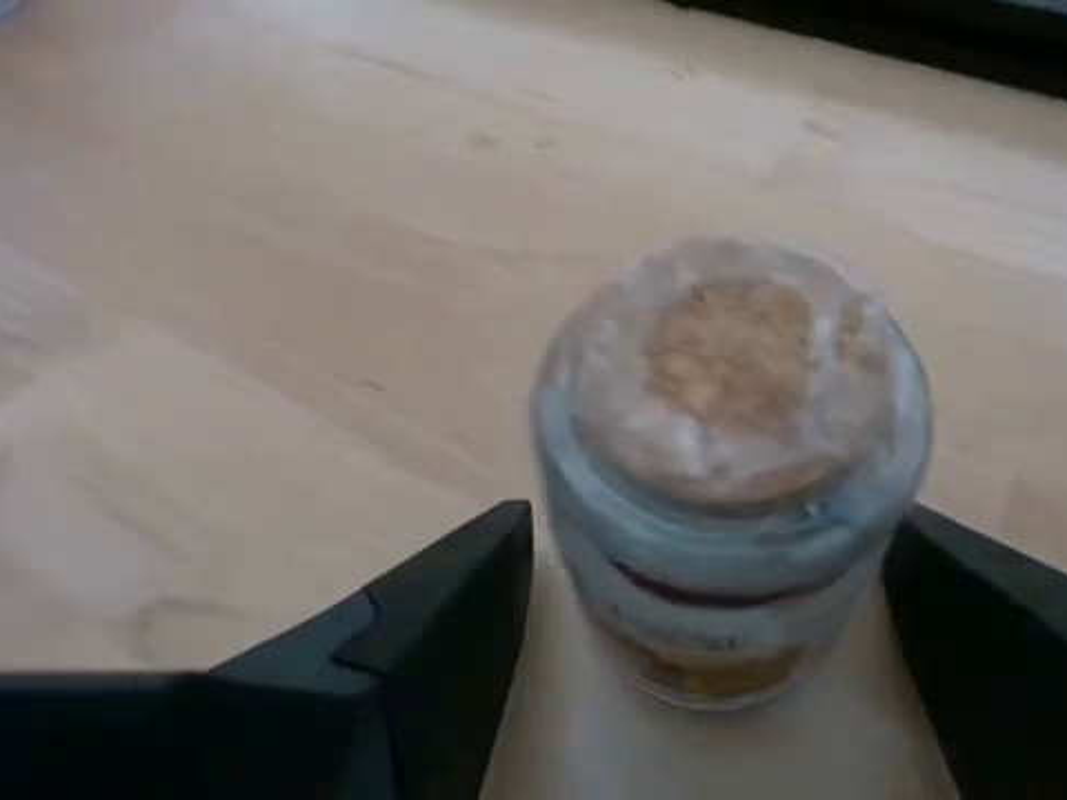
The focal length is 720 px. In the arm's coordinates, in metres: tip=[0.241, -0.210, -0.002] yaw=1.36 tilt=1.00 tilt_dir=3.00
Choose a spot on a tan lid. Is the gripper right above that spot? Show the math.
Tan lid: at (730, 401)
Going straight down, the gripper lands at: (707, 525)
Gap right in the image ≈ 0.002 m
Gap up in the image ≈ -0.010 m, after correcting for the viewing angle (in raw pixels, the point is above the landing spot)
Image right, in the arm's axes = (cos(yaw), sin(yaw)) = (cos(1.36), sin(1.36)) = (0.209, 0.978)
Image up, in the arm's axes = (-sin(yaw), cos(yaw)) = (-0.978, 0.209)
Move = gap right × image right + gap up × image up = 0.002 × (0.209, 0.978) + (-0.010) × (-0.978, 0.209) = (0.010, 0.000) m
New position = tip + move = (0.241, -0.210) + (0.010, 0.000) = (0.251, -0.210) m
Length of the move = √(0.010² + 0.000²) = 0.010 m
Lined up (within 0.02 m)? 0.010 < 0.02, so yes
